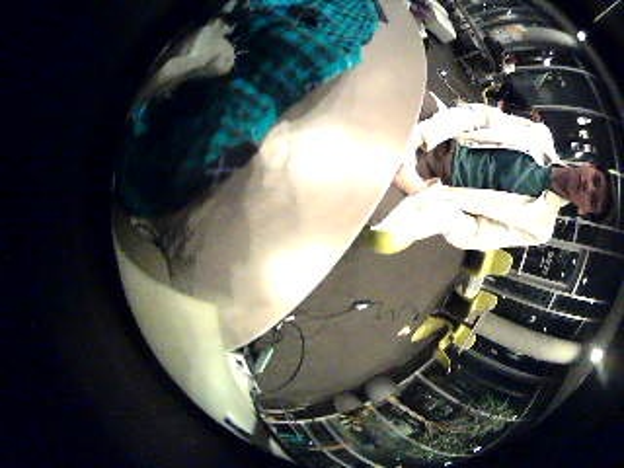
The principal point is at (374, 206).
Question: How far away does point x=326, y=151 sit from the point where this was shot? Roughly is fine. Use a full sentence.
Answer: From where the picture was taken, point x=326, y=151 is about 112 millimetres away.

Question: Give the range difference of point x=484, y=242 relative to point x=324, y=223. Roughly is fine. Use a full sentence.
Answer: Subtracting the depth of point x=324, y=223 from that of point x=484, y=242 gives 292 millimetres.

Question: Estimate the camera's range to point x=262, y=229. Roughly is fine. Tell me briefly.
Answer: The z-distance from the camera to point x=262, y=229 is 91 millimetres.

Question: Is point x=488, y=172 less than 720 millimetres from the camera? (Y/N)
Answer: Y

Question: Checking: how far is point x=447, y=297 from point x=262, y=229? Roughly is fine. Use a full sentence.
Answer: Point x=262, y=229 lies at a distance from point x=447, y=297 of about 2925 millimetres.

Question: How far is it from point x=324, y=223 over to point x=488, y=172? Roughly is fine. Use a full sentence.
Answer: The direct distance between point x=324, y=223 and point x=488, y=172 works out to 510 millimetres.

